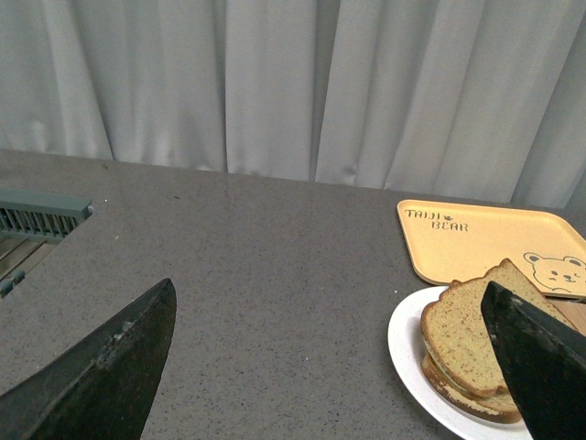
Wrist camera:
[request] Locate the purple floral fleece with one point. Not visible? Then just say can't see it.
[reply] can't see it
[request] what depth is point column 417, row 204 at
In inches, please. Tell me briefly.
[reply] 26.9 inches from the camera.
